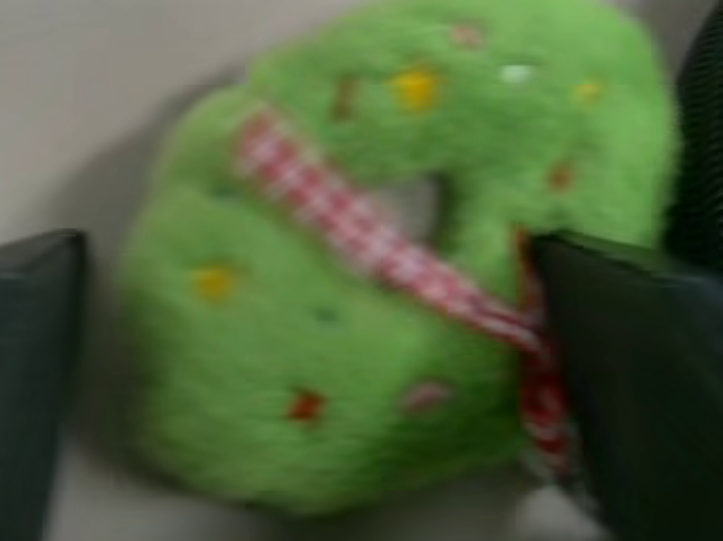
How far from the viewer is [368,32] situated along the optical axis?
101 mm

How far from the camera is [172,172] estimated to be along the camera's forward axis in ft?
0.315

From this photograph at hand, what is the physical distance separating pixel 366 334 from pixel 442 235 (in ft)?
0.064

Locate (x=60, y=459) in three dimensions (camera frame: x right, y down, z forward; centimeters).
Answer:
(-3.4, 2.1, 9.2)

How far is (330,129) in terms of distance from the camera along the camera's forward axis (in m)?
0.098

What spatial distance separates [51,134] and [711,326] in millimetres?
81

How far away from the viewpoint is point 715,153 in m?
0.107

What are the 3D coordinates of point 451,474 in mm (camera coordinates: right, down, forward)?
(10, 24, 102)

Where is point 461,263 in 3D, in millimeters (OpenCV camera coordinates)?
(12, -1, 102)

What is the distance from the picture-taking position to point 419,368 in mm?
95

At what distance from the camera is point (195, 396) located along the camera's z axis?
0.088 meters

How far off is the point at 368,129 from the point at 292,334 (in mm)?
27

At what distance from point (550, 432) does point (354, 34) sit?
0.053 meters

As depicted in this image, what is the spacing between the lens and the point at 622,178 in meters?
0.108

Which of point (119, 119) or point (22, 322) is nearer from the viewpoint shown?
point (22, 322)

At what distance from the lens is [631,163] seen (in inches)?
4.26

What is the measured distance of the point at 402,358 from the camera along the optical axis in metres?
0.094

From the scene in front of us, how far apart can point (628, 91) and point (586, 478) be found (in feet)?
0.154

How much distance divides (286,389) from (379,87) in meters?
0.037
